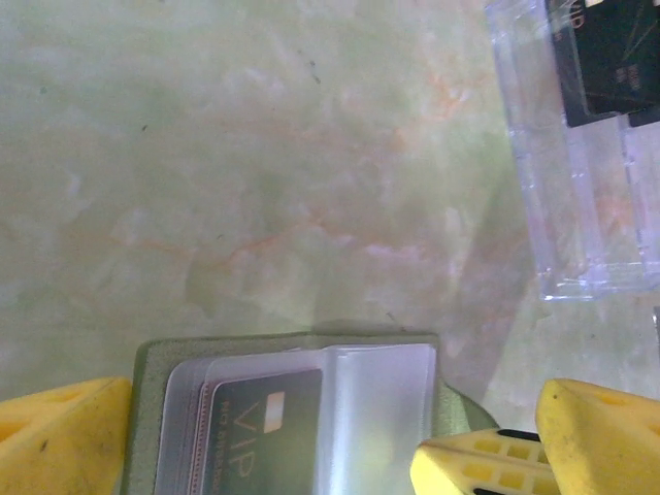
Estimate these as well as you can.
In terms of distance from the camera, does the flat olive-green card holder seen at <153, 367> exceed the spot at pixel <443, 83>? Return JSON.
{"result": false}
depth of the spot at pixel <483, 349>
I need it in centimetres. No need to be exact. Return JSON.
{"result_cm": 23}
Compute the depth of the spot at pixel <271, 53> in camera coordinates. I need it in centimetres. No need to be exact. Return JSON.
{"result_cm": 17}
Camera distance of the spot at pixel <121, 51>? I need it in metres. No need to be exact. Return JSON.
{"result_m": 0.13}
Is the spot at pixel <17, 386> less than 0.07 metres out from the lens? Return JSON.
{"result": false}
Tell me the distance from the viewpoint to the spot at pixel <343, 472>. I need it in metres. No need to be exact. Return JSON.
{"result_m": 0.17}
